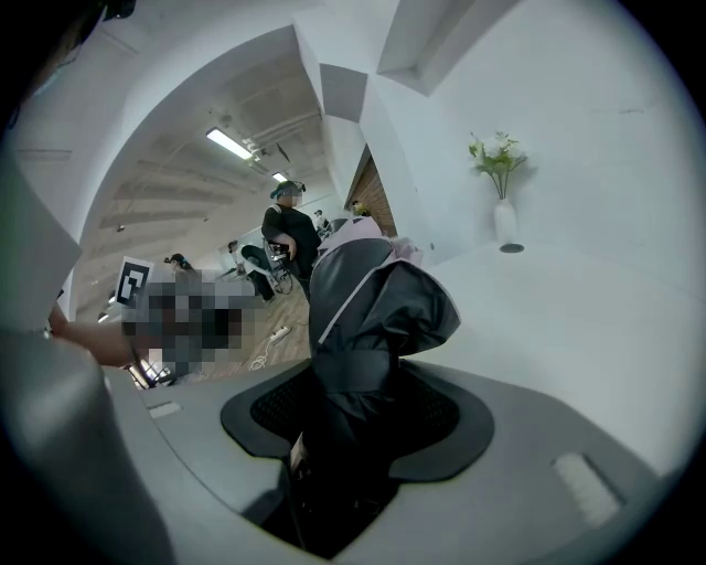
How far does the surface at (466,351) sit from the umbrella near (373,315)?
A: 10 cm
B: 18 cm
B

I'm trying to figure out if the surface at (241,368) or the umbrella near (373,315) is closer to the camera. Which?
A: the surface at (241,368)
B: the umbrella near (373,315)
B

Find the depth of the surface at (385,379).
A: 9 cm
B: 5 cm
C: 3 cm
A

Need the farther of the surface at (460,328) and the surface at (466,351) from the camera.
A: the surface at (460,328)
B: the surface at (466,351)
A

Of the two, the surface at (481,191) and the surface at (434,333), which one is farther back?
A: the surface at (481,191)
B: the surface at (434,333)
A

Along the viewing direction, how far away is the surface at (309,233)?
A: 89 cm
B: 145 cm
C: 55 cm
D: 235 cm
B

